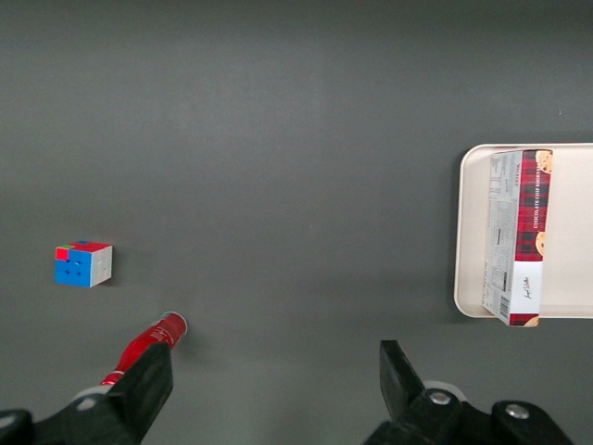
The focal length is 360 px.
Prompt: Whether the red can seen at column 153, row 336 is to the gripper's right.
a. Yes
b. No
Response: b. No

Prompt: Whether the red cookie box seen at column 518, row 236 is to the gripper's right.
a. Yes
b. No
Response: a. Yes

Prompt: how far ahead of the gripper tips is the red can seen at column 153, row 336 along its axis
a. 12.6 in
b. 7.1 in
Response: a. 12.6 in

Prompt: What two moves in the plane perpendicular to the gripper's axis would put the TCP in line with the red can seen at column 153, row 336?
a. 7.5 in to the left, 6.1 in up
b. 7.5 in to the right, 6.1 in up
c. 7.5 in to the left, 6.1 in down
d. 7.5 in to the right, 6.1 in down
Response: c. 7.5 in to the left, 6.1 in down

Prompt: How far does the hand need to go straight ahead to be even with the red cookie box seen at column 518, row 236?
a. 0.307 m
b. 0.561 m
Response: a. 0.307 m

